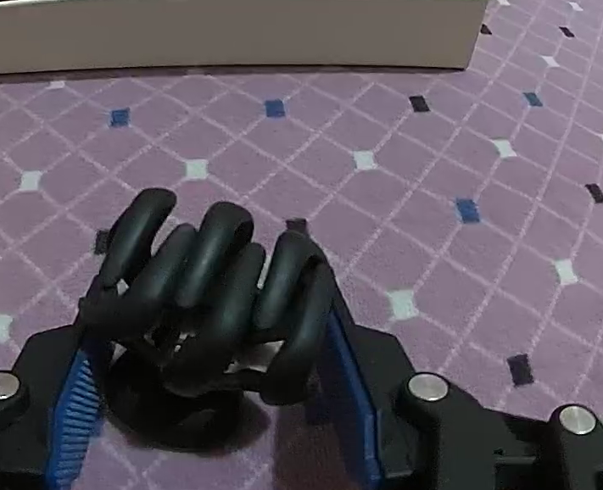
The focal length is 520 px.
Q1. camera to point column 380, row 297 distance pls
Give it in cm. Reply in plain English.
A1. The camera is separated from point column 380, row 297 by 14.0 centimeters.

Q2. Okay, point column 31, row 320 versus point column 97, row 320: which one's closer to the camera? Reply in plain English.
A2. In the depth comparison of point column 31, row 320 and point column 97, row 320, the closer one is point column 97, row 320.

Q3. Tell me if point column 307, row 225 is nearer to the camera than 9 centimeters.
A3. Nope.

